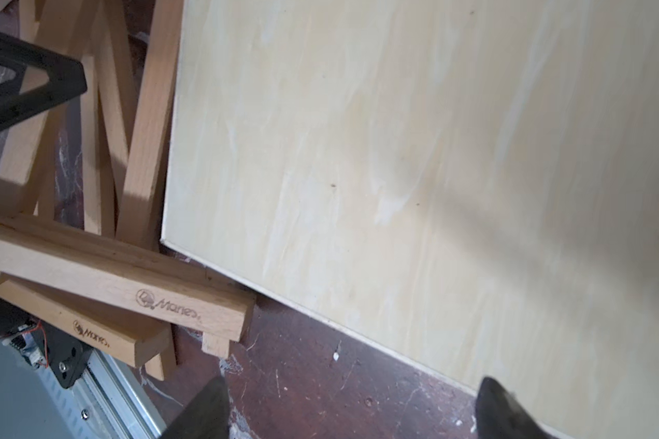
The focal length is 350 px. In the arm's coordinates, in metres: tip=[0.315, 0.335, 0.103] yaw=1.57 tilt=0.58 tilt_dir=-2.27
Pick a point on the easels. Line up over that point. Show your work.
Easels: at (79, 267)
Going straight down, the gripper lands at: (419, 300)
Gap right in the picture ≈ -0.179 m
Gap up in the picture ≈ 0.000 m
Picture right, in the arm's axes = (cos(yaw), sin(yaw)) = (cos(1.57), sin(1.57)) = (0.001, 1.000)
Picture up, in the arm's axes = (-sin(yaw), cos(yaw)) = (-1.000, 0.001)
Move = gap right × picture right + gap up × picture up = -0.179 × (0.001, 1.000) + 0.000 × (-1.000, 0.001) = (0.000, -0.179) m
New position = tip + move = (0.315, 0.335) + (0.000, -0.179) = (0.315, 0.156) m
Distance to move = √(0.000² + (-0.179)²) = 0.179 m
Lined up before the move (within 0.02 m)? 0.179 ≥ 0.02, so no
